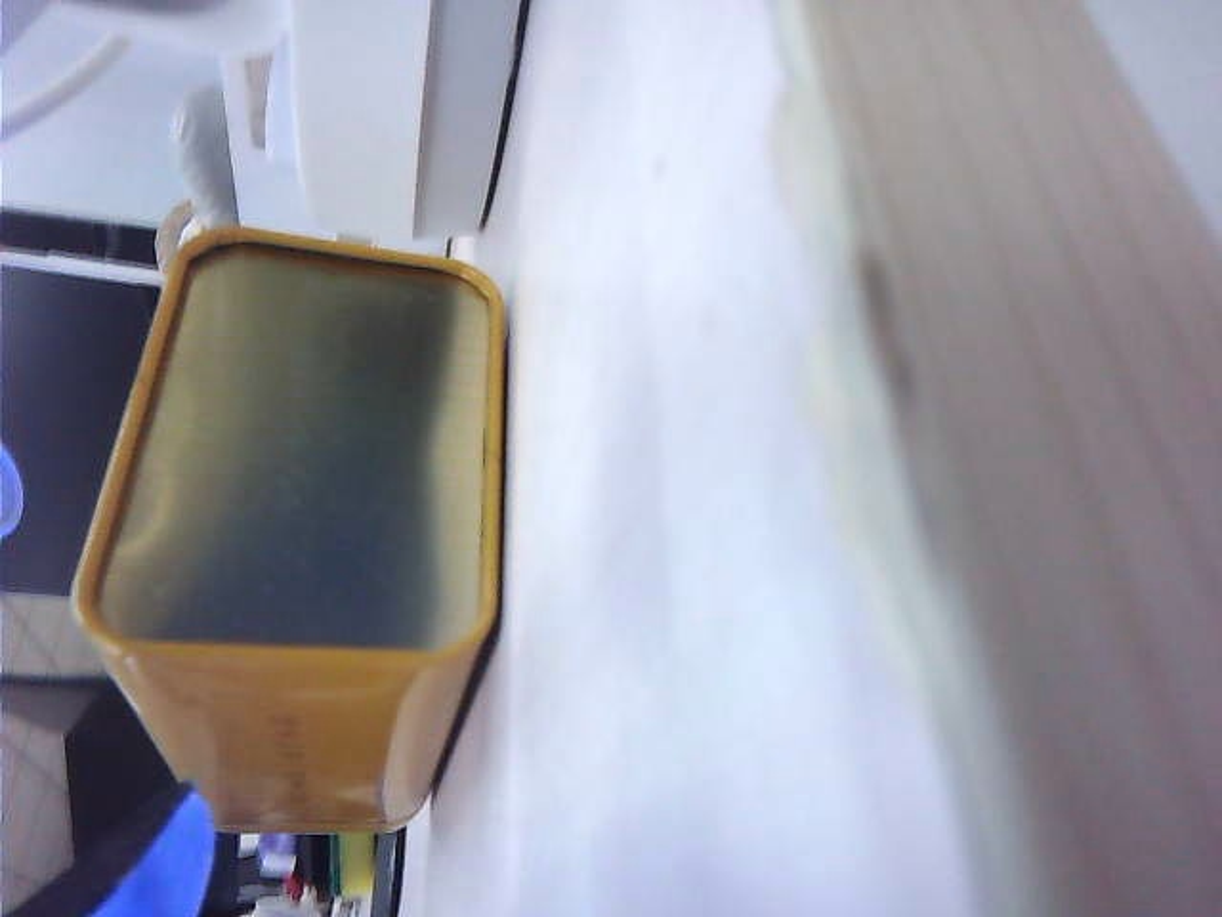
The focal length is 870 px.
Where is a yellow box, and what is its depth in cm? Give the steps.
Position in the image: (308, 537)
Opposite edges: (96, 508), (498, 566)
Apparent span = √((498 - 96)² + (566 - 508)²) = 406 px
Actual span ≈ 5.9 cm
Depth = focal length · actual span / apparent span = 870 · 5.9 / 406 = 12.6 cm
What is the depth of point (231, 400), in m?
0.142
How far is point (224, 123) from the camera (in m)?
0.487
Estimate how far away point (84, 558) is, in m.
0.123
